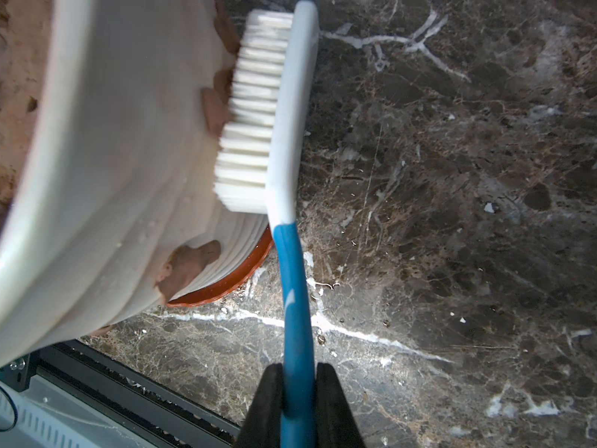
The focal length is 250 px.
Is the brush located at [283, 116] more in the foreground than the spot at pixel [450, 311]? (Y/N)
Y
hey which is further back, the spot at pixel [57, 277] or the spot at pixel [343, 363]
The spot at pixel [343, 363]
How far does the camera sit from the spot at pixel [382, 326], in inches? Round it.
8 in
